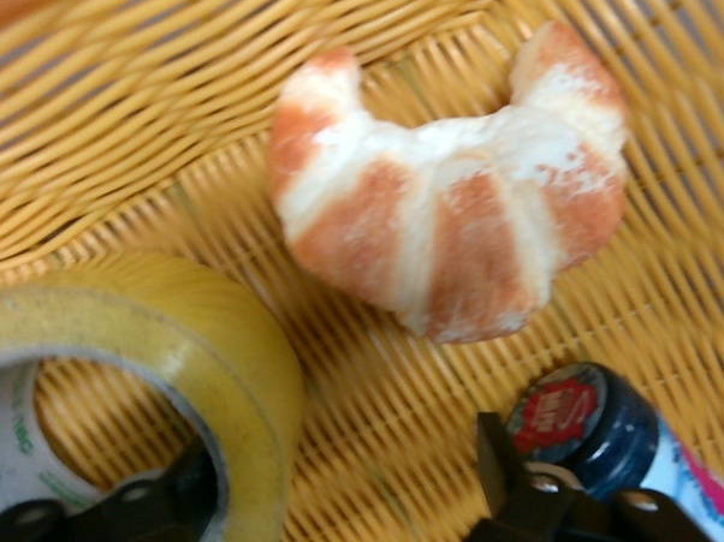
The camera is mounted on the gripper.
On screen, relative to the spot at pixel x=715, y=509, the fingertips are higher.
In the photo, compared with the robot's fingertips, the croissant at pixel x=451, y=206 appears higher.
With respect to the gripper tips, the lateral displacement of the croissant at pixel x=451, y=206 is 1.0 inches right.
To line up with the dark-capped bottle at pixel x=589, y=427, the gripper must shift right.
